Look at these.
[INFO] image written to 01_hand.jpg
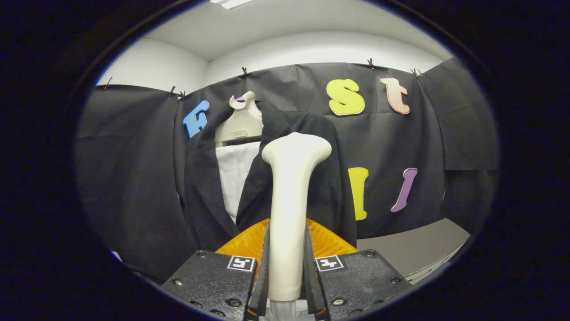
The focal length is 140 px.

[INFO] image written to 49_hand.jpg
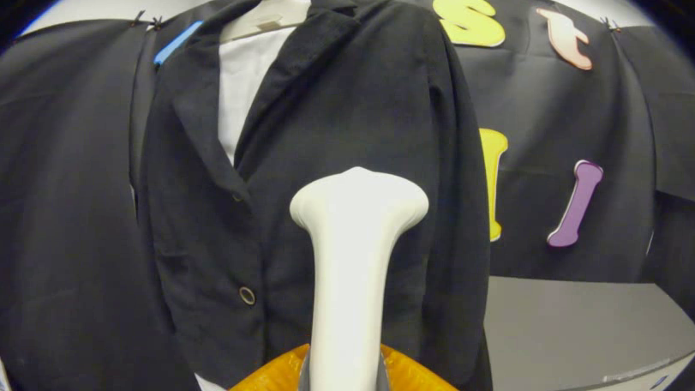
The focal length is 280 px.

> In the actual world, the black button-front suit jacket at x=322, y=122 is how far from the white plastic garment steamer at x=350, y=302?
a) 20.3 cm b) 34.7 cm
a
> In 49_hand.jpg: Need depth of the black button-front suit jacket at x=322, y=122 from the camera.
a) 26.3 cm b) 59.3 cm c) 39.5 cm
a
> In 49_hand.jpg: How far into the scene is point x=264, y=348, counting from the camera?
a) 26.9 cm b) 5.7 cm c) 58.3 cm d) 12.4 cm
a
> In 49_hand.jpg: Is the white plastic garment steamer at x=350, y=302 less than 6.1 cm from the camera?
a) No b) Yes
a
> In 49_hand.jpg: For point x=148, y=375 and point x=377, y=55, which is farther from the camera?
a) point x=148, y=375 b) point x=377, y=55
a
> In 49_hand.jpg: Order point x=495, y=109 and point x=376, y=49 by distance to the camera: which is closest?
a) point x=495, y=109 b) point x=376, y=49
b
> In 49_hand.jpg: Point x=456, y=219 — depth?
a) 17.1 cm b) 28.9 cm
b
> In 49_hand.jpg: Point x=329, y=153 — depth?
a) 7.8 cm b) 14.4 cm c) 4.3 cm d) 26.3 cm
d
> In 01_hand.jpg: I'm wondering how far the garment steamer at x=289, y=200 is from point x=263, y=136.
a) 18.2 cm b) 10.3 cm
a
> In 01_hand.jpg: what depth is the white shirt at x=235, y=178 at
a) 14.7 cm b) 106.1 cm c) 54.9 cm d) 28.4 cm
d
